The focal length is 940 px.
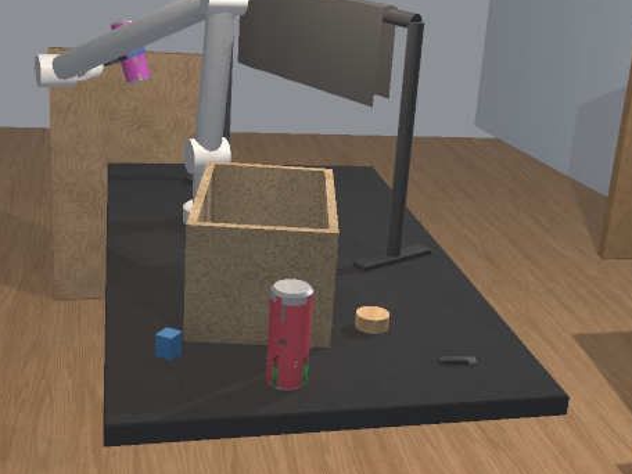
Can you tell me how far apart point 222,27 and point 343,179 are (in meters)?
0.589

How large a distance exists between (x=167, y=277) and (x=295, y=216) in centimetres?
22.7

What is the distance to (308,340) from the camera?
1188 mm

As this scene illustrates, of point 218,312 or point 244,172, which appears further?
point 244,172

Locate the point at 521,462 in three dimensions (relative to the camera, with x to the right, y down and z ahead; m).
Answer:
(0.575, 0.632, 2.617)

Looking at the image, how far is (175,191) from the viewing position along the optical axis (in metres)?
1.915

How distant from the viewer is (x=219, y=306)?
129.4 cm

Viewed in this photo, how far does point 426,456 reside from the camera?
262.1cm

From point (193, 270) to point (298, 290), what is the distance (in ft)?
0.593

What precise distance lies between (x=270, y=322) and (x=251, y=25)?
32.09 inches

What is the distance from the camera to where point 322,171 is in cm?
152.8

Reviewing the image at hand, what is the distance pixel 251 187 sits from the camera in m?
1.536

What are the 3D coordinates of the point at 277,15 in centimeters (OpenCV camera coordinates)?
(-7.0, -40.6, 174.4)

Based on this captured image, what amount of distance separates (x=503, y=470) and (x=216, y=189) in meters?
1.432

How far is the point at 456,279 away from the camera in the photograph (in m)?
1.579

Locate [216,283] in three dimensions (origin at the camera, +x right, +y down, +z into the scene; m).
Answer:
(-0.132, 0.062, 1.282)

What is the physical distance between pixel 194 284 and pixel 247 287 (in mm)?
70

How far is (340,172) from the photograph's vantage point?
2123 millimetres

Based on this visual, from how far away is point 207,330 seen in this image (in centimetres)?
130.6
